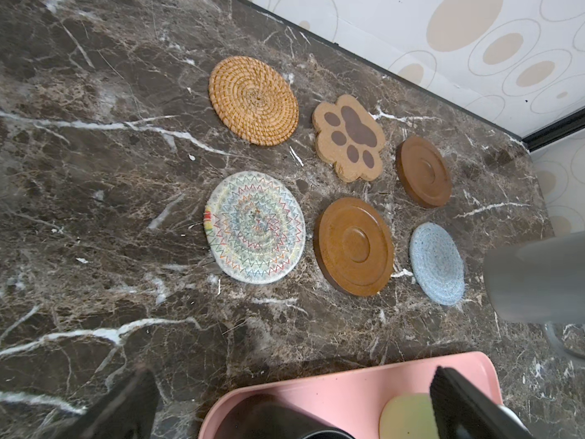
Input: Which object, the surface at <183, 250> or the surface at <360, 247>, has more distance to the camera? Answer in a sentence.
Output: The surface at <360, 247> is deeper.
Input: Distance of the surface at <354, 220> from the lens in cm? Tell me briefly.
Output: Close to 33.2 centimeters.
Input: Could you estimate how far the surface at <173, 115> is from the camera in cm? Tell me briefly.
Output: Close to 27.6 centimeters.
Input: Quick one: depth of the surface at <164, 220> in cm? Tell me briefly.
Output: Somewhere near 24.4 centimeters.
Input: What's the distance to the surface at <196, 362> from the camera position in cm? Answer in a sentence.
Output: It's roughly 22.4 centimeters from the lens.
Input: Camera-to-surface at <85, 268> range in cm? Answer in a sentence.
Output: It's 20.9 centimeters away.
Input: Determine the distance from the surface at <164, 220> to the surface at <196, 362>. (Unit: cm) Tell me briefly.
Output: approx 11.4 centimeters
